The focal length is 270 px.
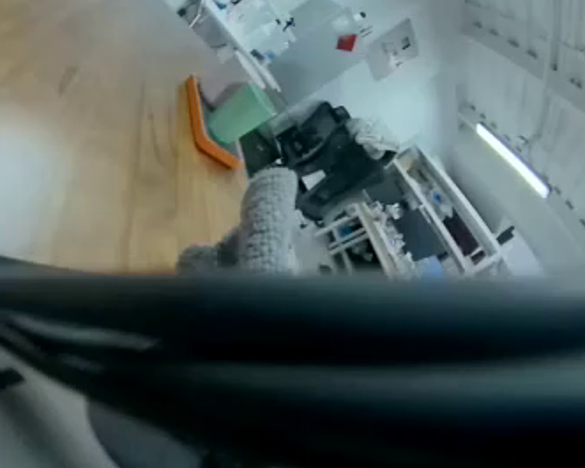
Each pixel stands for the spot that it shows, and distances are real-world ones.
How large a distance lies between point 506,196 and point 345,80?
333.2 cm

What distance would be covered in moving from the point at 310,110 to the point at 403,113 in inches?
62.85

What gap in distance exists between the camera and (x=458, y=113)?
385.2cm

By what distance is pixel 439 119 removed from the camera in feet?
12.347

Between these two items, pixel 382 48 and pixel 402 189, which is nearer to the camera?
pixel 382 48

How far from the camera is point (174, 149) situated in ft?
1.045

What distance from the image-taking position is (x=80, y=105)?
7.50 inches

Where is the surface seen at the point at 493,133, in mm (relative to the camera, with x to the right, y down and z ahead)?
(3132, -1328, 3435)

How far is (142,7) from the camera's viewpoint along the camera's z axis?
1.207ft

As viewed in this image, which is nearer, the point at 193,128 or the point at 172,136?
the point at 172,136

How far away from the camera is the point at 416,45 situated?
8.527ft

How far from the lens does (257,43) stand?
1.248 metres

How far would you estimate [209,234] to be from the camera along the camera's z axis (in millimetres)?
323

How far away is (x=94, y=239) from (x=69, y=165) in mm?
67

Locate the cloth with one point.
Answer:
[265,221]

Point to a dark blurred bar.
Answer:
[402,329]

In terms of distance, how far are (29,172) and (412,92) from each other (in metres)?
4.000

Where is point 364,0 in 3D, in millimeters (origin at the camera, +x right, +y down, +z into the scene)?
(830, -2283, 2010)

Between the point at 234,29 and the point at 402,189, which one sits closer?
the point at 234,29
